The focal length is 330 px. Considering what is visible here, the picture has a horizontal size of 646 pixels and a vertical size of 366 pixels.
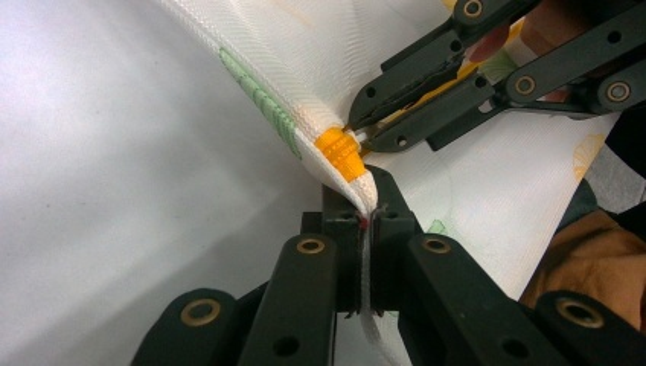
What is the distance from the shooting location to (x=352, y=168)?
88 mm

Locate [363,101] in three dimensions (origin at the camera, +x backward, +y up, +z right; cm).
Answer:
(-12.1, 3.0, 1.5)

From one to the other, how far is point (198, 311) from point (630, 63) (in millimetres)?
139

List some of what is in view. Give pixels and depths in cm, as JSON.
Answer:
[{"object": "zipper", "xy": [340, 151], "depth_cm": 8.7}]

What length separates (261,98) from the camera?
0.089 meters

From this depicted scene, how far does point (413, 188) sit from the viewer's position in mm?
157

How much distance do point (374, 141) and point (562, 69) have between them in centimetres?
6.5

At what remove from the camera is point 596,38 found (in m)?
0.100

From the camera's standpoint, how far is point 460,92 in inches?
4.62

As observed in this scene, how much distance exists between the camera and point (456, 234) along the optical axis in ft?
0.517

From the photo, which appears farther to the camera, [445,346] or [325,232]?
[325,232]

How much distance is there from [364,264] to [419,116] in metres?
0.065

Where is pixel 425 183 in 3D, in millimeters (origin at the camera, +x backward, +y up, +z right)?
(-160, 0, 50)

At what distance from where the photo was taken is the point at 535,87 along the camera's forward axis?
107 mm

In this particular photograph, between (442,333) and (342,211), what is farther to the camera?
(342,211)

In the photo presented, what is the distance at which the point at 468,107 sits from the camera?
11.8cm

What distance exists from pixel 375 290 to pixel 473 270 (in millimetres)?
25

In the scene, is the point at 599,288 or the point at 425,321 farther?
the point at 599,288
